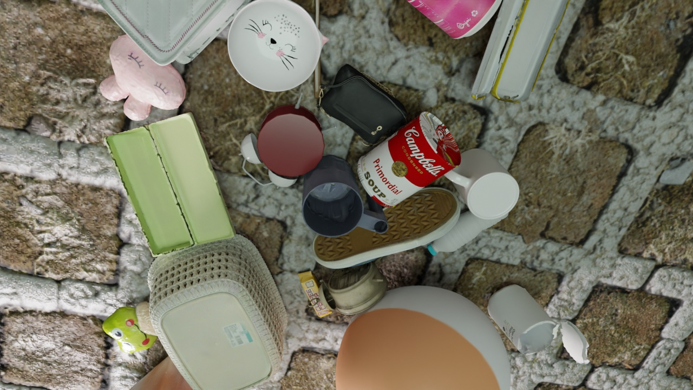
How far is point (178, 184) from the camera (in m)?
0.69
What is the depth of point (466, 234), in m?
0.77
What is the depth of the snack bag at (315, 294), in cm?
84.0
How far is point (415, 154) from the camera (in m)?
0.65
